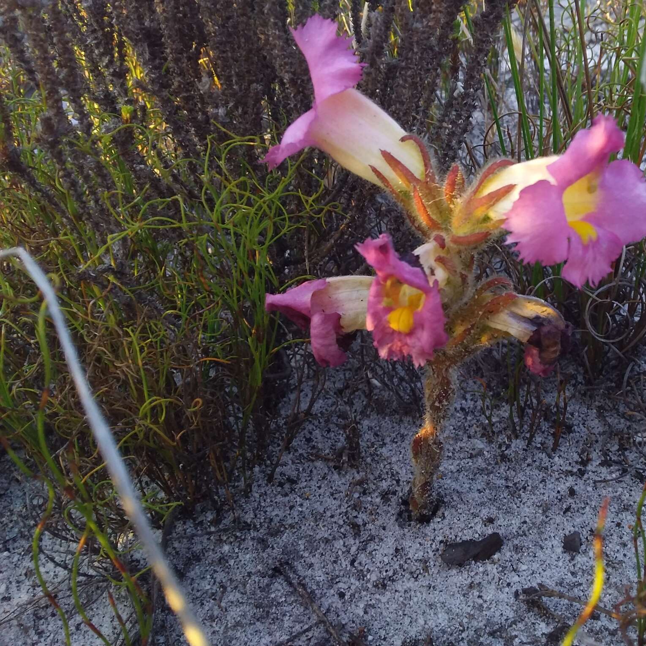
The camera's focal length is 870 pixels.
What's the range from the camera to the pink flower at x=344, y=113?
=> ~7.1 inches.
From the camera, how far is the fuzzy stem at x=429, y=438?
=> ~8.3 inches.
how far between the small dark pebble at x=472, y=550 and the pink flower at x=344, y=113
=> ~4.6 inches.
